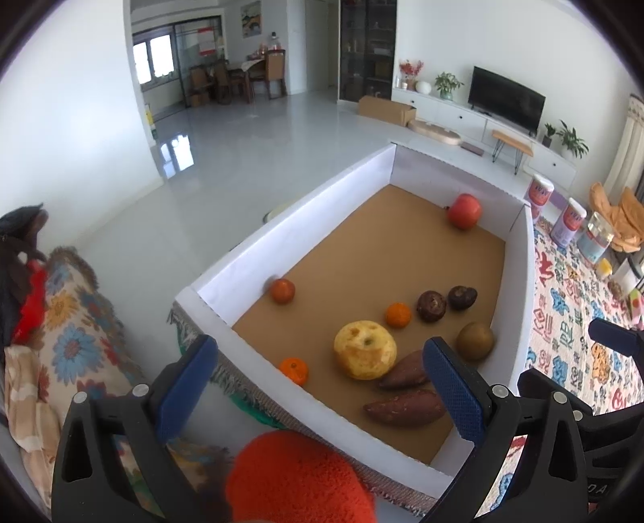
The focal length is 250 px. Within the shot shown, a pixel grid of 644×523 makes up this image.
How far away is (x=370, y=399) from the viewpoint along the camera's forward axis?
0.771ft

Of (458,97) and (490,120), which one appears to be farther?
(458,97)

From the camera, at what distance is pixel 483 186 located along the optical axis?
0.373 m

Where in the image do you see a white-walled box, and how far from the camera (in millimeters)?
(282, 246), 302 millimeters

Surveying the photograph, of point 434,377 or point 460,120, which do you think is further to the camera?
point 460,120

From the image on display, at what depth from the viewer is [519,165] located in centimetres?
182.7

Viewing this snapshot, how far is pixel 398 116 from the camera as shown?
2.278 meters

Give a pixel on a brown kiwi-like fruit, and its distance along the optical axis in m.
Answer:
(475, 341), 0.236 m

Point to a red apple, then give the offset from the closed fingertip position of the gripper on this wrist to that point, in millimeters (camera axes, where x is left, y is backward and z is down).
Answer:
(464, 211), offset (-256, -247, -131)

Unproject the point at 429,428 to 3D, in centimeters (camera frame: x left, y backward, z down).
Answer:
(-12.0, -20.7, 17.4)

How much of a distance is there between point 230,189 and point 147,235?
613 mm

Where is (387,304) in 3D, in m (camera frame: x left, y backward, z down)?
(-0.090, -0.313, 0.050)

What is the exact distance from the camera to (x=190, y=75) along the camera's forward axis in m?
3.247

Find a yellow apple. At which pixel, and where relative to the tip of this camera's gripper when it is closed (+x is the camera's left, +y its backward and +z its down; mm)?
[364,349], offset (-44, -92, 43)

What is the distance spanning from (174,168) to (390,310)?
219.2cm

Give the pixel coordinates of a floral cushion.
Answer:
(60, 334)

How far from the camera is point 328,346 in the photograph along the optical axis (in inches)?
10.91

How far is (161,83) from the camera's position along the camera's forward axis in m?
3.052

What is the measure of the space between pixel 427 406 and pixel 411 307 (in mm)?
140

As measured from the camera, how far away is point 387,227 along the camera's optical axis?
41.2 cm

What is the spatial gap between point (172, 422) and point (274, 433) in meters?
0.200

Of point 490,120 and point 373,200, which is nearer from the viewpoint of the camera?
point 373,200
